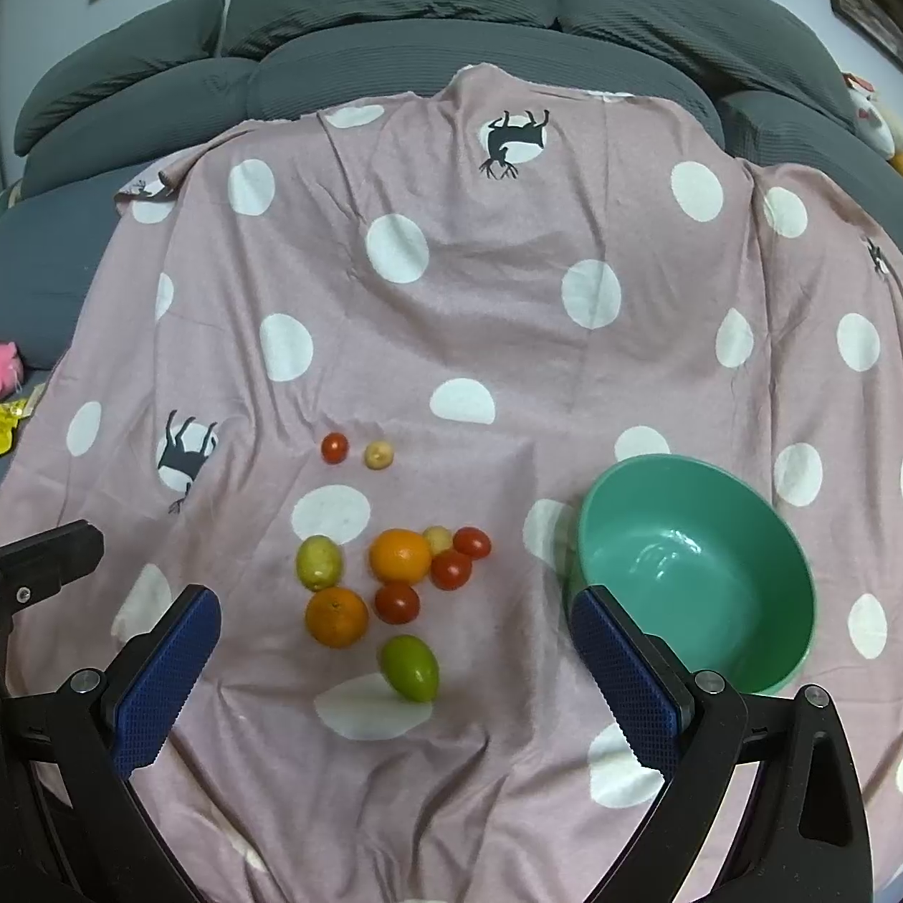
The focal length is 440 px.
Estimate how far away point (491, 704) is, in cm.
22.9
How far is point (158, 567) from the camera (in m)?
0.297
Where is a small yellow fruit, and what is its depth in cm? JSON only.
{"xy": [379, 456], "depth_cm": 40.7}
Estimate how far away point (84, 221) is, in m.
0.493
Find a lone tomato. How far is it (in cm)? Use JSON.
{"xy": [335, 448], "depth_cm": 41.7}
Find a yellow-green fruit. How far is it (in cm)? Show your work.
Pixel: (318, 561)
Edges: (295, 565), (342, 561)
Size in the image = sqrt((342 - 295)^2 + (565 - 561)^2) = 47 px
True size: about 3.5 cm
Depth = focal length * true size / size in the image = 440 * 3.5 / 47 = 32.8 cm
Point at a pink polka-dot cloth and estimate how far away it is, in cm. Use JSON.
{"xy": [471, 330], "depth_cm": 42.9}
